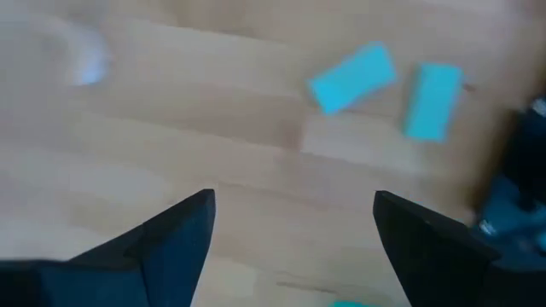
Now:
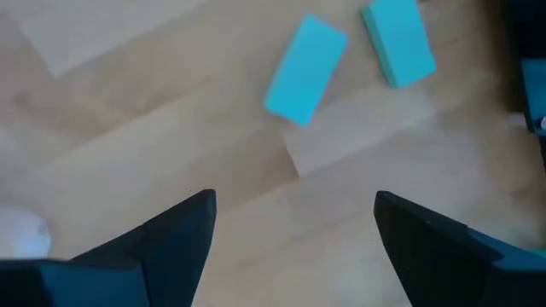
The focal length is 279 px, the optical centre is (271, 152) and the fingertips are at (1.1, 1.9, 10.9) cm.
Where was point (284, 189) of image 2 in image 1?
[282, 153]
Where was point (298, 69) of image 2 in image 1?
[346, 74]
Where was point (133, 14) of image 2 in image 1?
out of view
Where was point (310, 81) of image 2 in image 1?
[349, 87]
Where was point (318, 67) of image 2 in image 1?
[361, 82]
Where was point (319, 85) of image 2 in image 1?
[353, 94]
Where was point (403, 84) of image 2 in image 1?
[412, 135]
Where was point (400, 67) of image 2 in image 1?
[416, 122]
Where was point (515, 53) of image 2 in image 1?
[499, 169]
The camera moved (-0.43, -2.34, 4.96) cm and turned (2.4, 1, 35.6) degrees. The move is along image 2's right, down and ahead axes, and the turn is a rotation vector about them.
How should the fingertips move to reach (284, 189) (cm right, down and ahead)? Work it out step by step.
Match in image 1: (282, 153)
Lens distortion: small
With the camera's turn undone = (282, 153) rotated by (-2.4, -1, -35.6) degrees = (279, 159)
Disparity in y = 159 - 189 = -30 px
Pixels from centre = 159 - 152 = 7 px
Depth = (focal length * move down - pixels from centre * move ahead) / disparity = (279 * (-2.34) - 7 * 4.96) / (-30) = (-652.86 - 34.72) / (-30) = -687.58 / (-30) = 22.9 cm
Right of the camera = (x - centre x) * depth / focal length = (284 - 271) * 22.9 / 279 = 1.1 cm
Down from the camera = (y - centre y) * depth / focal length = (189 - 152) * 22.9 / 279 = 3.0 cm
From the fingertips = (right, down, depth) - fingertips = (1.1, 3.0, 22.9) - (1.1, 1.9, 10.9) = (0.0, 1.1, 12.0) cm
Between the fingers? no
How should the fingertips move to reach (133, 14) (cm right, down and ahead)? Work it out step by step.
Match in image 1: out of view, so can't triangulate
Depth ~ 18.4 cm
Right of the camera ~ -9.2 cm
Down from the camera ~ -9.3 cm
From the fingertips = (right, down, depth) - fingertips = (-9.2, -9.3, 18.4) - (1.1, 1.9, 10.9) = (-10.3, -11.2, 7.5) cm
Between the fingers? no
